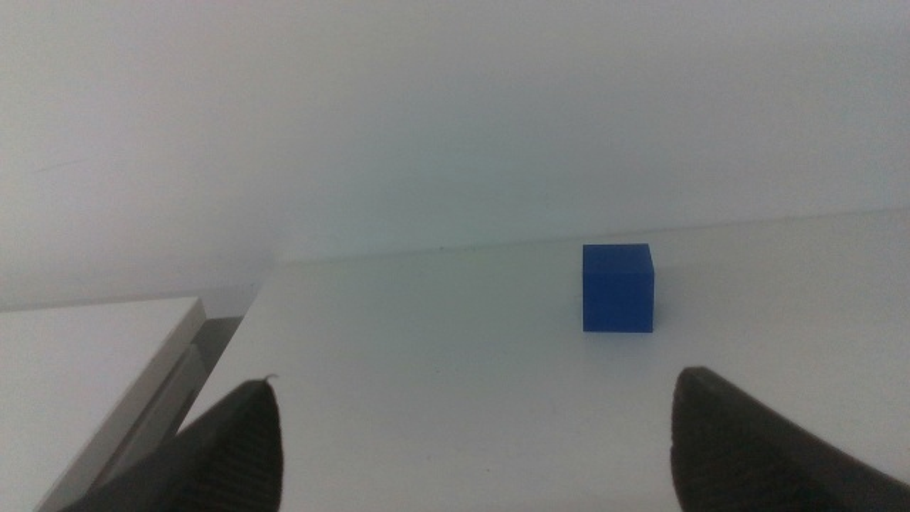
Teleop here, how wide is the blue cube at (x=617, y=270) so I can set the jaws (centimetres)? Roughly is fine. 5 cm
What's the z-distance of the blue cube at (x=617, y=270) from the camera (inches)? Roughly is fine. 18 in
